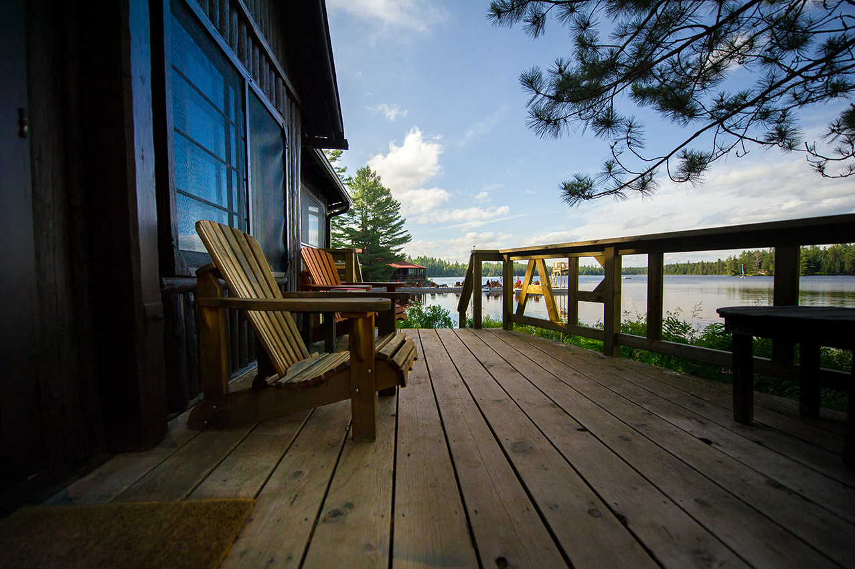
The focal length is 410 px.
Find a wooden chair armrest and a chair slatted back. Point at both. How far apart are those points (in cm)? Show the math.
Wooden chair armrest: pixel (301, 304), depth ~ 139.3 cm
Chair slatted back: pixel (254, 284), depth ~ 164.7 cm
Difference in the image plane ~ 27.2 cm
Depth difference = 164.7 - 139.3 = 25.4 cm
Straight-line distance = sqrt(difference in the image plane**2 + depth difference**2) = sqrt(27.2**2 + 25.4**2) = 37.2 cm
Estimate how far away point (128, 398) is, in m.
1.35
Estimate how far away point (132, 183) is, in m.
1.33
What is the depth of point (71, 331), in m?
1.27
